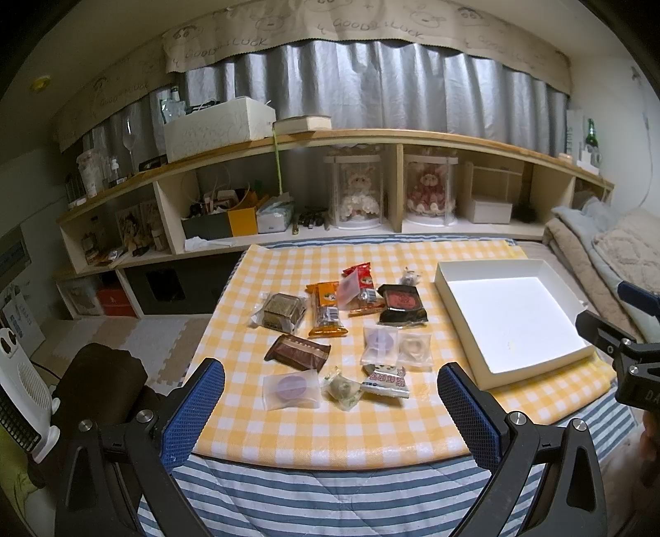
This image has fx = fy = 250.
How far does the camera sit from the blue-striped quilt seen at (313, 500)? 0.236 meters
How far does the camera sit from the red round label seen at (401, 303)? 0.469 meters
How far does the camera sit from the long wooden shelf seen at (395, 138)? 0.583 meters
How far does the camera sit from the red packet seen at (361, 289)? 0.512 meters
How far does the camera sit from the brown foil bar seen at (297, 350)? 0.415 meters
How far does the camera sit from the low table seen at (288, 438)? 0.302 meters
